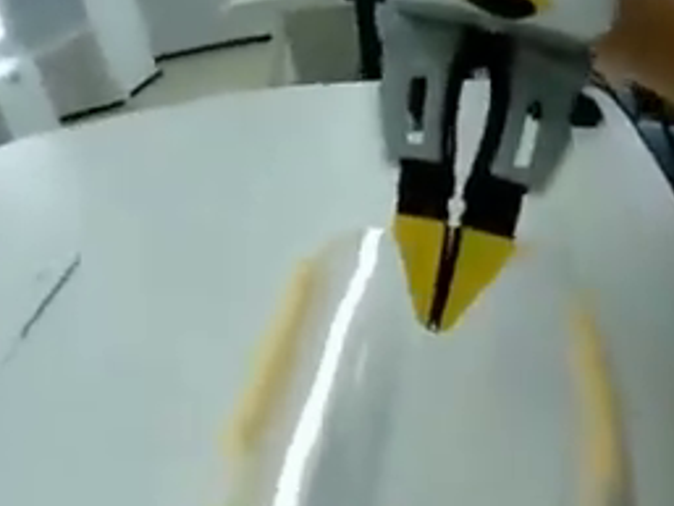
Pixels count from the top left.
Order the spot at pixel (32, 441) and the spot at pixel (292, 1) by distance to the camera: which is closest?

spot at pixel (32, 441)

Compute the depth of the spot at pixel (557, 329) in camera coordinates. Report lengths in meters. A rough figure will do. Just the number.

0.34

nearer the camera? the spot at pixel (166, 226) or the spot at pixel (470, 452)

spot at pixel (470, 452)

Could you estimate how far the spot at pixel (100, 19) is from the camera in meters? A rough figure will do. Just the number.

3.58

Compute the depth of the spot at pixel (533, 221) in camera coordinates. Report lengths in meters. A rough figure will do. Just the number.

0.45

